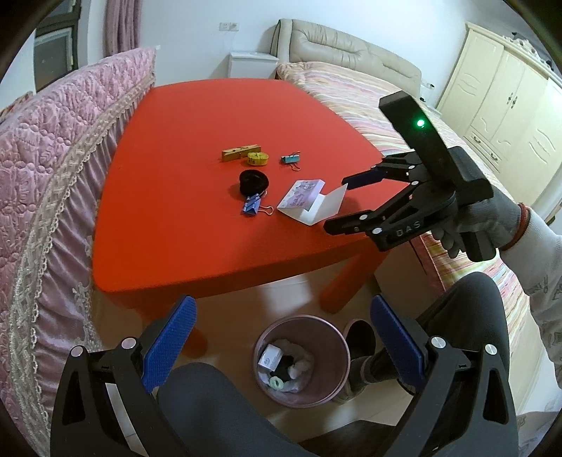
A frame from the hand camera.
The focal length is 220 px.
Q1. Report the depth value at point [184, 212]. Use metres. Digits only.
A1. 0.230

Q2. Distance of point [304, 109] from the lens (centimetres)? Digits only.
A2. 48.6

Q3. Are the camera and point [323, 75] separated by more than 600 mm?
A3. Yes.

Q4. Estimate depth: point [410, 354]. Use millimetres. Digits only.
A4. 65

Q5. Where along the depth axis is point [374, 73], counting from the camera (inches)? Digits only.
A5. 56.0

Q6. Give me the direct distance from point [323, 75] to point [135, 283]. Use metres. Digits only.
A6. 1.495

